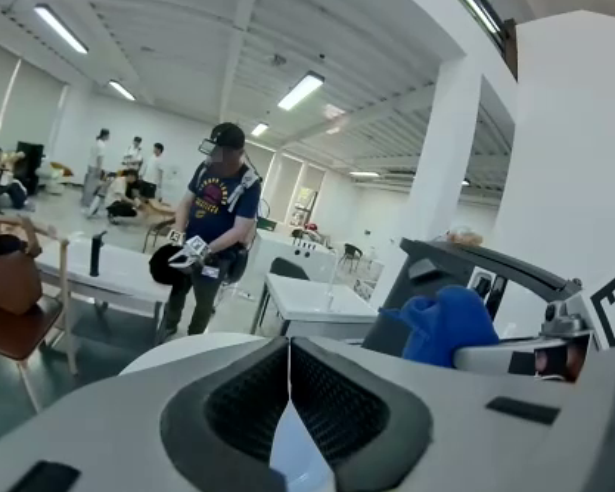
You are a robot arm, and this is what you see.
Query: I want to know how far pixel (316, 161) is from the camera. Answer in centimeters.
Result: The camera is 491.8cm from pixel (316, 161).
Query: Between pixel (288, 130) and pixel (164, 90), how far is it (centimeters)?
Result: I'd say 293.8cm.
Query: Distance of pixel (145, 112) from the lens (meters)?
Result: Estimated at 3.679m.
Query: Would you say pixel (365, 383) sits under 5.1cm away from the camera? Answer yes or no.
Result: No
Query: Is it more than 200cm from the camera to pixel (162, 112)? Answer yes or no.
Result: Yes
